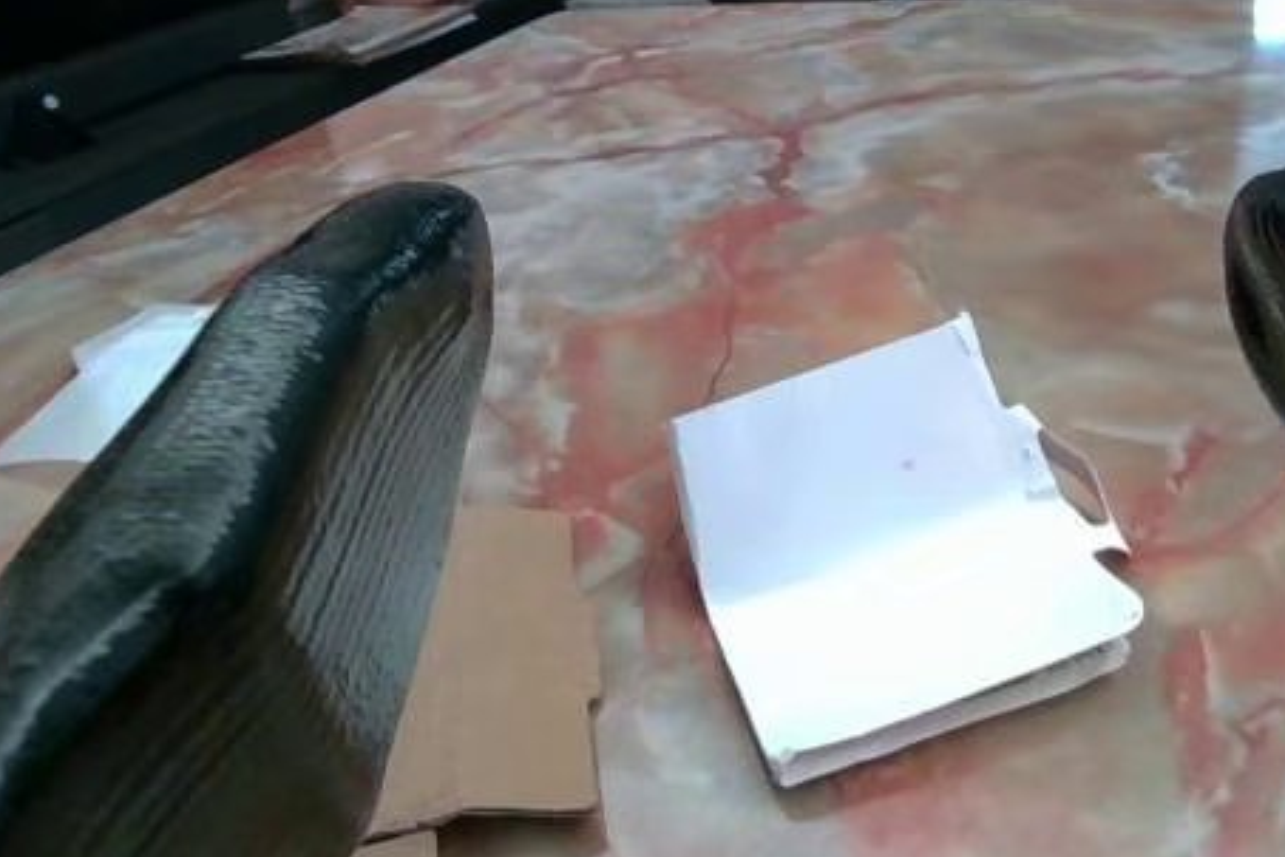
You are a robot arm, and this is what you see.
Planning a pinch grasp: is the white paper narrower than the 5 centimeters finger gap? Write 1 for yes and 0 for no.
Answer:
0
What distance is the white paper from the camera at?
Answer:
27.6 centimeters
